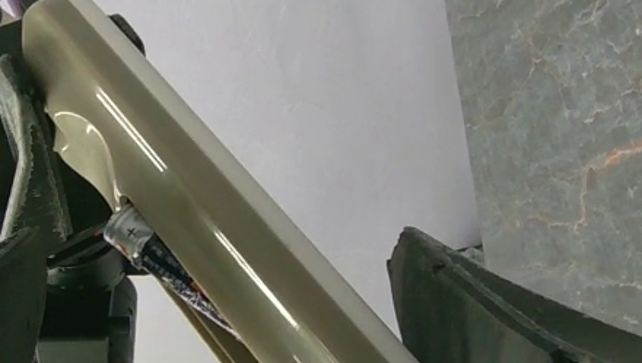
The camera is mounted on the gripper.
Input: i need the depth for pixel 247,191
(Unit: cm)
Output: About 12.4cm.
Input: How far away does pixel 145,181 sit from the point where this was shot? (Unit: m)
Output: About 0.129m.
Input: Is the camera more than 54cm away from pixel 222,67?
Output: Yes.
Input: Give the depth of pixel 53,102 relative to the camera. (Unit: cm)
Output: About 14.2cm.
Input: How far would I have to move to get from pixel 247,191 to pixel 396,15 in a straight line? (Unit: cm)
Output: About 64.2cm.
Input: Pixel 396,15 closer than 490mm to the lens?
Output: No.
